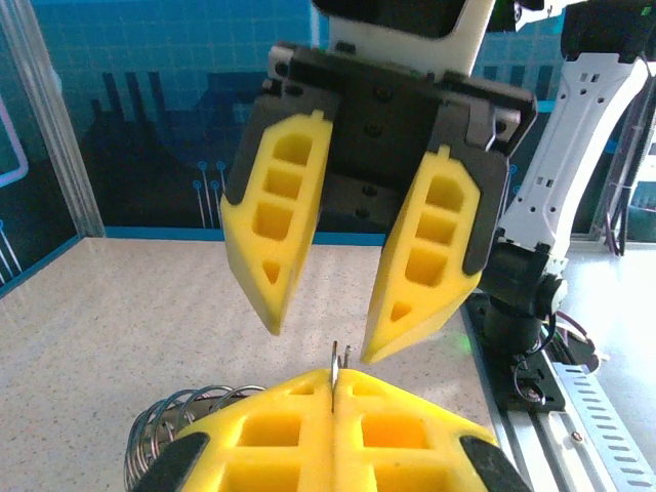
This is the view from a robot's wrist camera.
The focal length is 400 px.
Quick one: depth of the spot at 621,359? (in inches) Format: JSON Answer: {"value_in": 18.6}
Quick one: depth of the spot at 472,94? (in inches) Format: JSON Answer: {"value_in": 5.4}
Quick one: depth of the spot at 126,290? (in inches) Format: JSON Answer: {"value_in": 24.7}
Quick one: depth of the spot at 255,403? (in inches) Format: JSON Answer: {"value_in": 2.9}
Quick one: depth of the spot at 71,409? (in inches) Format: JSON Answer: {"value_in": 16.9}
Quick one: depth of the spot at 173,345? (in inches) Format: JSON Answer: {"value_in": 20.2}
